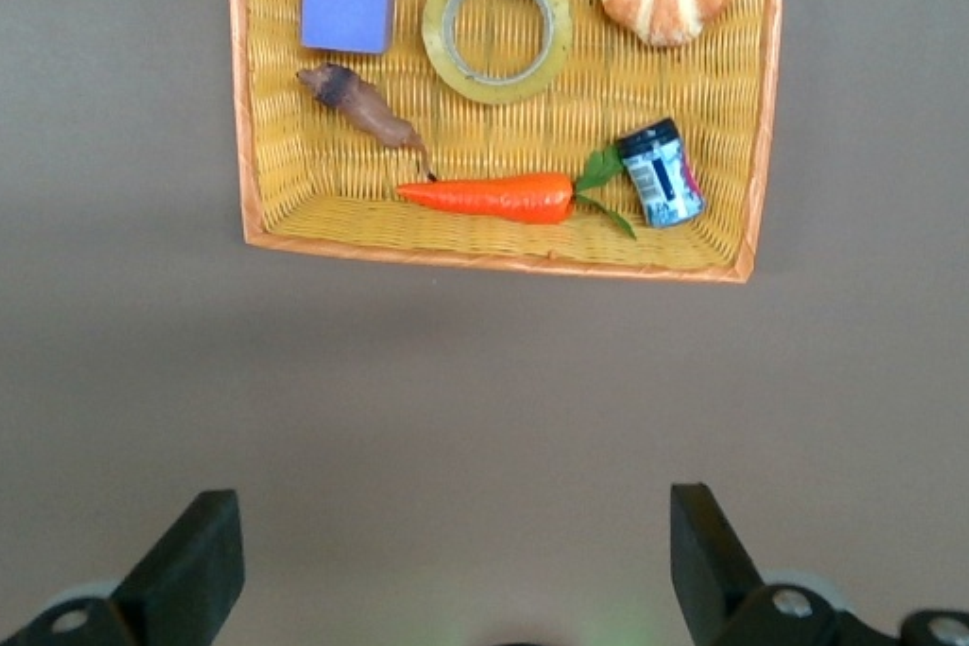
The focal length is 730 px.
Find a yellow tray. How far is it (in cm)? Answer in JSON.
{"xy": [320, 182], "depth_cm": 60.7}
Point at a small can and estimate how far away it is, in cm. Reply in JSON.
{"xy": [650, 152], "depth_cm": 55.8}
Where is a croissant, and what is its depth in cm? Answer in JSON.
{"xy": [663, 0], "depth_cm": 53.0}
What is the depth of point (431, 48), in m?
0.550
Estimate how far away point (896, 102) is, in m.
0.591
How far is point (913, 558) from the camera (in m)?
0.666
